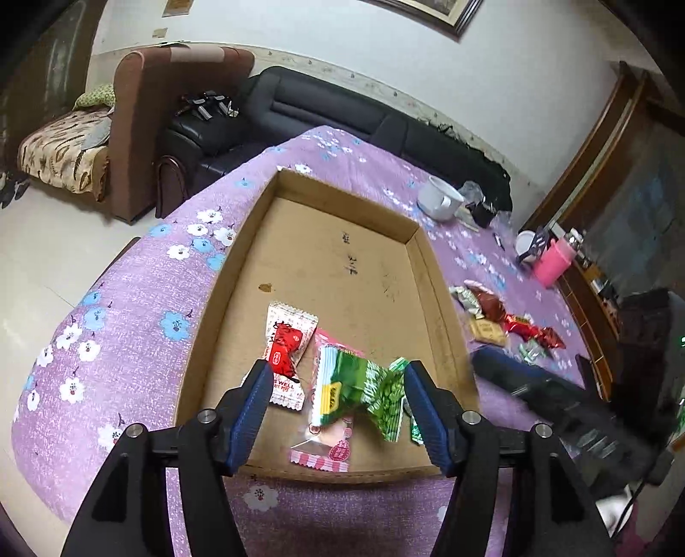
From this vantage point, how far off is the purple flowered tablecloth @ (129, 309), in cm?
The camera is 14.2 cm from the purple flowered tablecloth @ (129, 309).

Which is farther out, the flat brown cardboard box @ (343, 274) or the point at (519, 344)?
The point at (519, 344), by depth.

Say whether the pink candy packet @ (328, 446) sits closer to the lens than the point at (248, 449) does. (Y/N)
N

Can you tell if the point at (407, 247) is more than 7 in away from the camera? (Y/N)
Y

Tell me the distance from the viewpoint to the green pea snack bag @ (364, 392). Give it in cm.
14.7 cm, roughly.

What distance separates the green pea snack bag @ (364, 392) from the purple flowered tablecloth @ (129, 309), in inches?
~6.7 in

